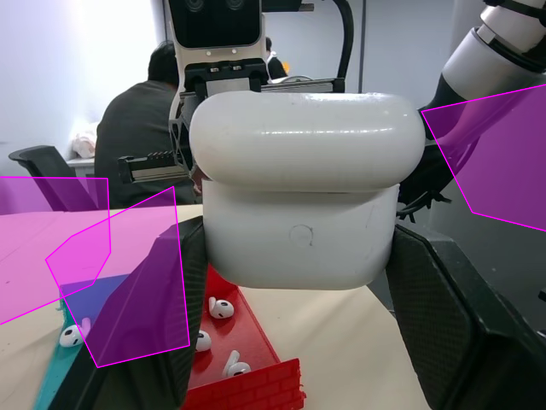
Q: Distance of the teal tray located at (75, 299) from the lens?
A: 300 mm
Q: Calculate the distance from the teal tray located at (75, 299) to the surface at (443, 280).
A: 324 mm
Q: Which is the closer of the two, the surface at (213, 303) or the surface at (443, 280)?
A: the surface at (443, 280)
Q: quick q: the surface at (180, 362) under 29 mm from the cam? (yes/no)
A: no
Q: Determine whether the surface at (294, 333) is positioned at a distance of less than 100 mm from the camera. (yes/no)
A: no
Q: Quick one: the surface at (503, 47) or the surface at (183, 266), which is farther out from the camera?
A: the surface at (503, 47)
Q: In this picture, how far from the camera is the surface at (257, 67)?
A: 165 mm
